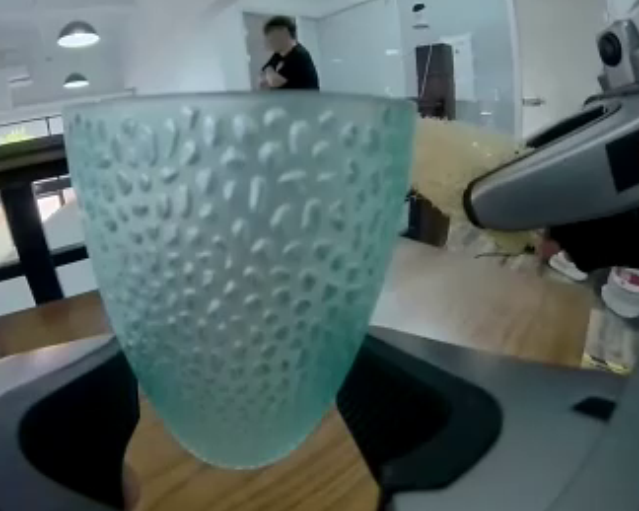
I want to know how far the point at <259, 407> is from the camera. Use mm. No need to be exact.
93 mm.
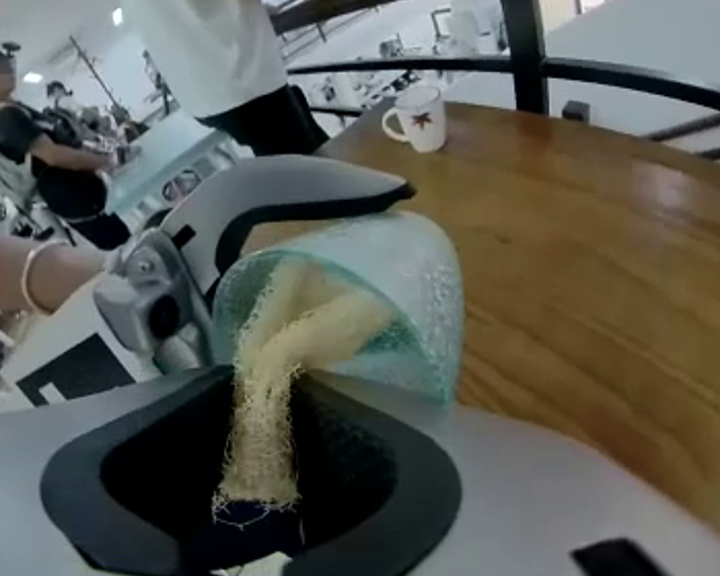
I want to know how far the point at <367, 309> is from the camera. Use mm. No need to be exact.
112 mm.
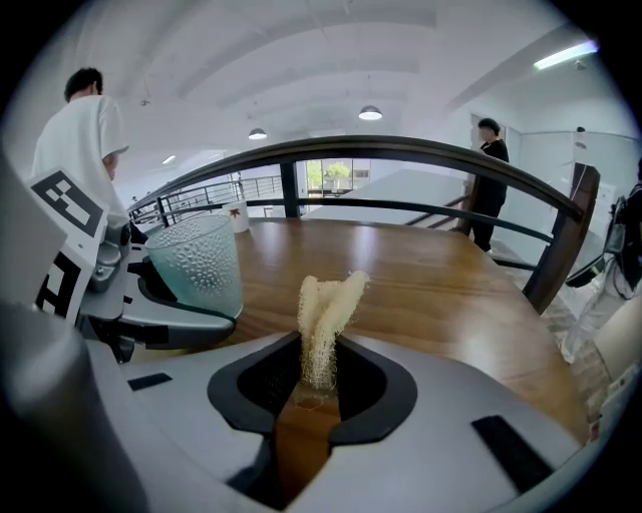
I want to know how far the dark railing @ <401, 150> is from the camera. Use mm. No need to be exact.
399 mm.
